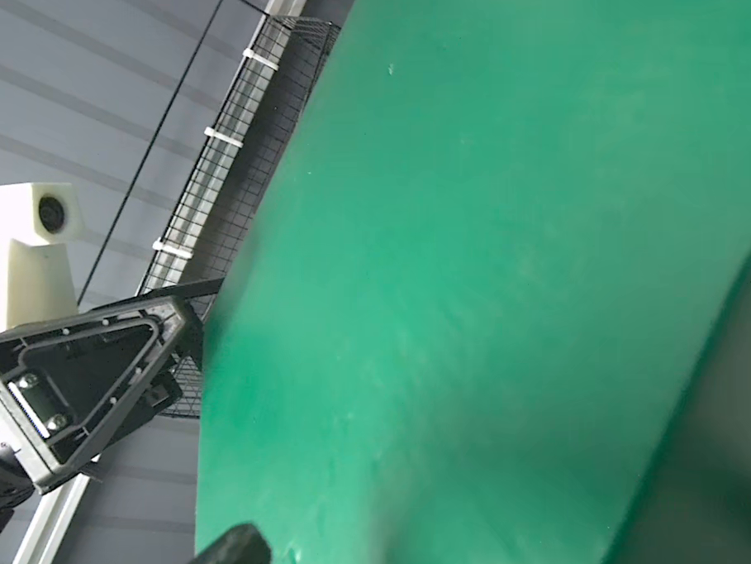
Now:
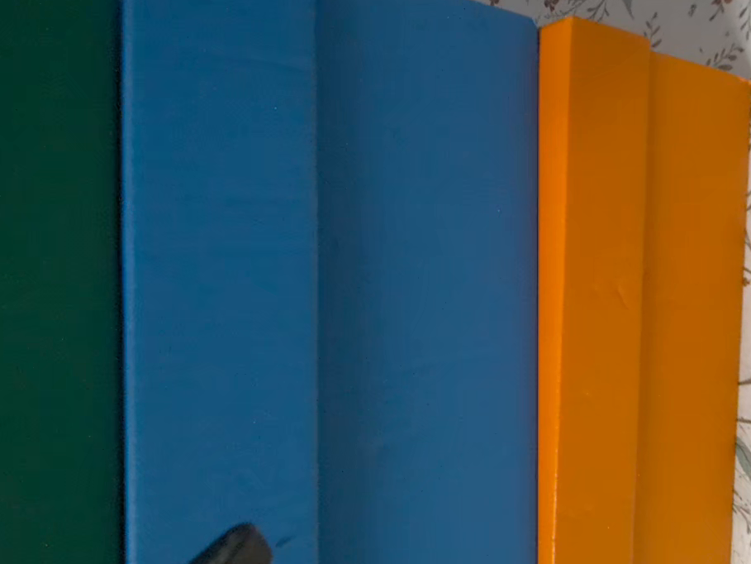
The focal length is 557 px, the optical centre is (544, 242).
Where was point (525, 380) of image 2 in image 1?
out of view
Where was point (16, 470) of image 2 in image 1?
moved
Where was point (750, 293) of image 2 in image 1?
out of view
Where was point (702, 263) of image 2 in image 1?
out of view
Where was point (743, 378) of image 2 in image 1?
out of view
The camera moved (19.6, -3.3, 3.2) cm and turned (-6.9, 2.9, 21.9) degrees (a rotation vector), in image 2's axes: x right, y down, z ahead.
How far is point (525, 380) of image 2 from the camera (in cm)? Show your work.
Match in image 1: out of view, so can't triangulate
Depth by eye: about 19.8 cm
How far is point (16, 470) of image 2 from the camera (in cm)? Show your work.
Match in image 1: it moved, so can't triangulate
Depth by eye: about 11.5 cm
